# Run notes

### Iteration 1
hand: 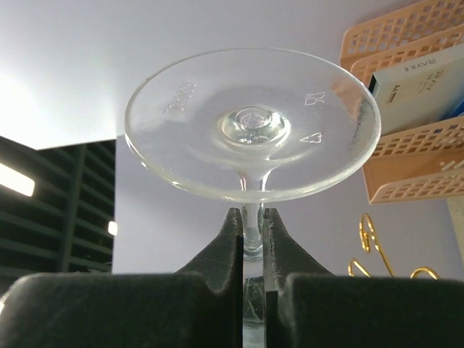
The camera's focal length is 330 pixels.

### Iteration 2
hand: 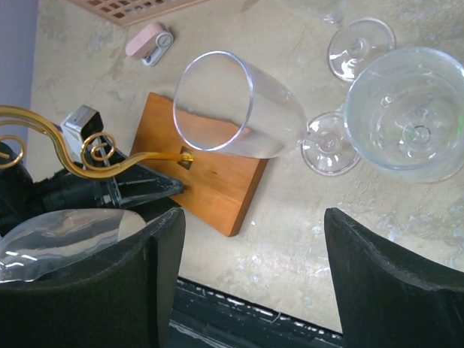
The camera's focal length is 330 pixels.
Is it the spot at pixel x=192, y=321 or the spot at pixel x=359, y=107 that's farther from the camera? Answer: spot at pixel x=192, y=321
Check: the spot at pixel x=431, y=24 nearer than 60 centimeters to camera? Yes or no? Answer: Yes.
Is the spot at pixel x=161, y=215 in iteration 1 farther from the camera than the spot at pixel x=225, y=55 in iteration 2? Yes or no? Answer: Yes.
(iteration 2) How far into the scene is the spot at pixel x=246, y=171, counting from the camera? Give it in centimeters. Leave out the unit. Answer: 38.5
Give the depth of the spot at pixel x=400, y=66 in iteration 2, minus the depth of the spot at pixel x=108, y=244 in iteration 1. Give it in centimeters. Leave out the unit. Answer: -279.9
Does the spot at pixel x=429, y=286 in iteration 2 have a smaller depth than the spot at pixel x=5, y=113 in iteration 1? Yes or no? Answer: Yes.
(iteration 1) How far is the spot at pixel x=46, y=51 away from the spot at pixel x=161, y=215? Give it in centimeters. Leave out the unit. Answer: 48.6
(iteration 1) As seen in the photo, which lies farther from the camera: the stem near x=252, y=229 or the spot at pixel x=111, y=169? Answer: spot at pixel x=111, y=169
